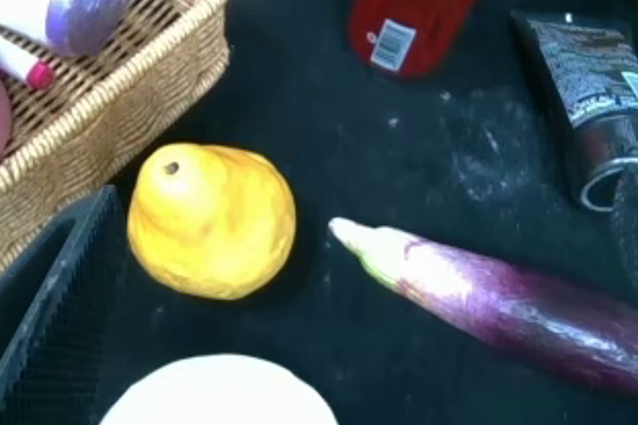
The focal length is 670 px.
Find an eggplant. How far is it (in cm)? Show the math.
Location: (554, 325)
Endpoints: (486, 342), (515, 267)
Size in the image = sqrt((515 - 486)**2 + (342 - 267)**2) = 80 px
Real size ~ 3.6 cm
Depth = focal length * real size / size in the image = 670 * 3.6 / 80 = 30.1 cm
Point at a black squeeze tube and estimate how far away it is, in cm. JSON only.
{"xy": [589, 83], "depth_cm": 34.7}
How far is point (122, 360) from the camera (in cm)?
29.6
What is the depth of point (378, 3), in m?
0.326
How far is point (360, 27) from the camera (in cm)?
35.2
